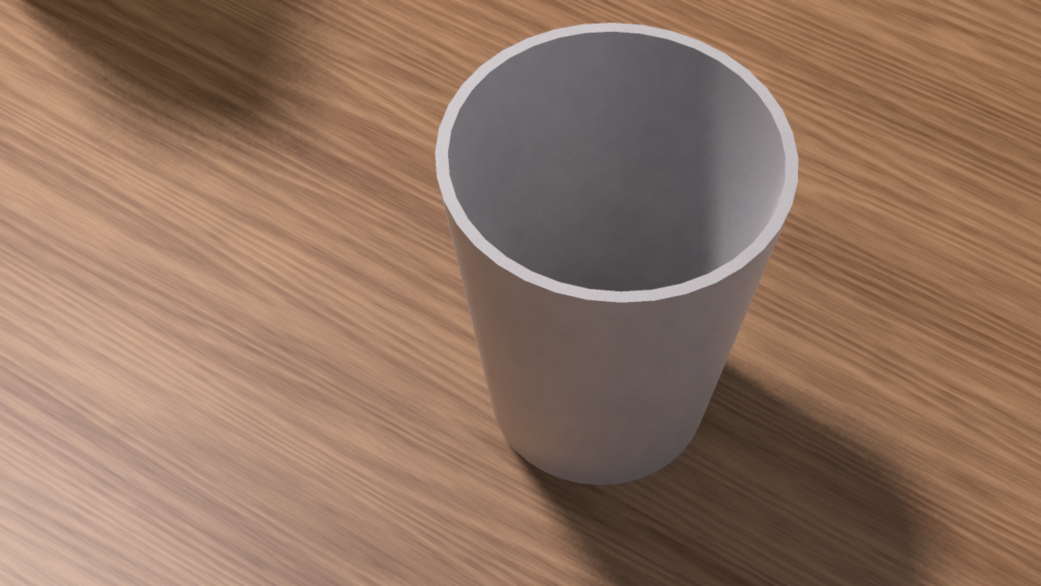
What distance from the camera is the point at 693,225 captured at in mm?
500

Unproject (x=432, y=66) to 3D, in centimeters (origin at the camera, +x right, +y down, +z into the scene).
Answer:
(-2.8, -7.2, 59.8)

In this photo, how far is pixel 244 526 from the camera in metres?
0.500

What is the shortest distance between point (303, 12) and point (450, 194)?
197mm

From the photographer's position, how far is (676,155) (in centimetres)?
48.9

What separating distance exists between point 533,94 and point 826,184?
0.440 feet

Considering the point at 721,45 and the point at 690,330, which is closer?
the point at 690,330

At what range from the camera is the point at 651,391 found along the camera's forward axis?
1.511 feet

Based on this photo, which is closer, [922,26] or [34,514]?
[34,514]

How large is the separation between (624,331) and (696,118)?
2.92 inches

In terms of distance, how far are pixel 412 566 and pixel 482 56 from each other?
0.183 meters

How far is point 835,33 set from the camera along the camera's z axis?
0.608 meters

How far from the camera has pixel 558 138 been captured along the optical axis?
1.602 ft

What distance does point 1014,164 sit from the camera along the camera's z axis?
0.576 m

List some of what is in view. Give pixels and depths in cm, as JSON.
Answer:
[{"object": "cup", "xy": [613, 210], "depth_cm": 51.0}]

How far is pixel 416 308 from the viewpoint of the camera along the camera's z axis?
54.2 centimetres

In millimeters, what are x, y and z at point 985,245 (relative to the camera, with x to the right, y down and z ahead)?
(139, -14, 558)

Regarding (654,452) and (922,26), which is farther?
(922,26)
